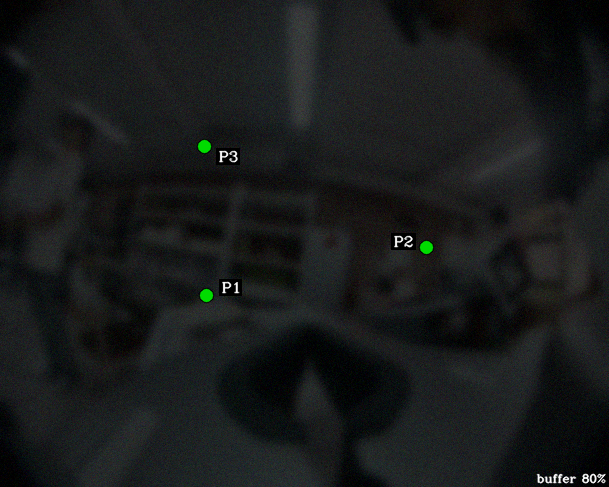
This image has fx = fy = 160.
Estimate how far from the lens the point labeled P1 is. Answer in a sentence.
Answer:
It's roughly 2.01m from the lens.
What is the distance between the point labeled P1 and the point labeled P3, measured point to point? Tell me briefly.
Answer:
approx 2.36m
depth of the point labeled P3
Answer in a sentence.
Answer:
I'd say 2.10m.
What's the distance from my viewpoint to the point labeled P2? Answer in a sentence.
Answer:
I'd estimate 2.64m.
